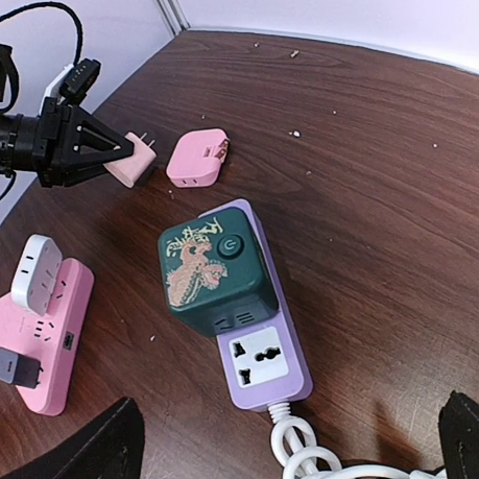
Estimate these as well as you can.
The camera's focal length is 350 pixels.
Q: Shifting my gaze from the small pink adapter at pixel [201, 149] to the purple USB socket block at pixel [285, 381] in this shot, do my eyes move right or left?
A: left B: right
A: B
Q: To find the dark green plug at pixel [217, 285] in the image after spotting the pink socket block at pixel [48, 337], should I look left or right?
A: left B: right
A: B
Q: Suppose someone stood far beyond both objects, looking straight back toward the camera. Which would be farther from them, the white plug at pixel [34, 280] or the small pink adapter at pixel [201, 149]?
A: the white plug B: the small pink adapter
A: A
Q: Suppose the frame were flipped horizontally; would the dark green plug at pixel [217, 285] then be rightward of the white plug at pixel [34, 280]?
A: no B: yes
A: A
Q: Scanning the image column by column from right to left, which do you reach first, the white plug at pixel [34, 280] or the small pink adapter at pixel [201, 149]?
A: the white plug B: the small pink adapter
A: B
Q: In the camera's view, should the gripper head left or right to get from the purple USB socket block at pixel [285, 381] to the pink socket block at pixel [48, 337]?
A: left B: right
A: A
